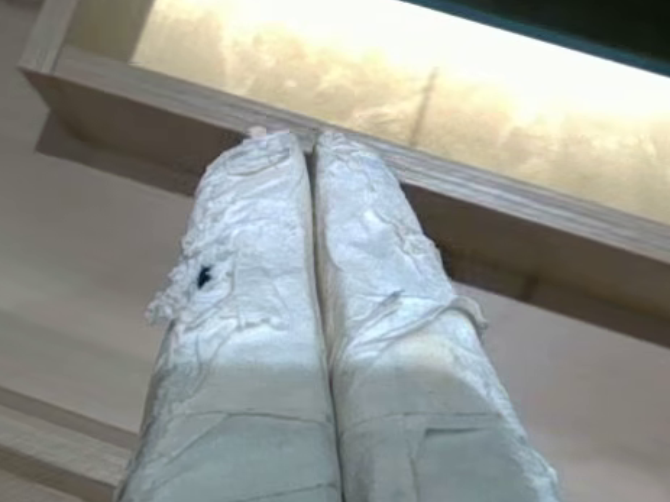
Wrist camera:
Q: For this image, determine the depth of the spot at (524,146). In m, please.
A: 0.620 meters or so.
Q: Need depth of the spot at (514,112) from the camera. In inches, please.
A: Depth: 24.6 inches.
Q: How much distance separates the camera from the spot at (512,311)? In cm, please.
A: Somewhere near 57.7 centimeters.
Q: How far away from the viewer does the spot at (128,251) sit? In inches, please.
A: 22.2 inches or so.
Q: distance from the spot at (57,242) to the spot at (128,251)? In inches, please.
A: I get 1.7 inches.
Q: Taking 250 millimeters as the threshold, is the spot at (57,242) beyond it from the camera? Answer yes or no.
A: Yes
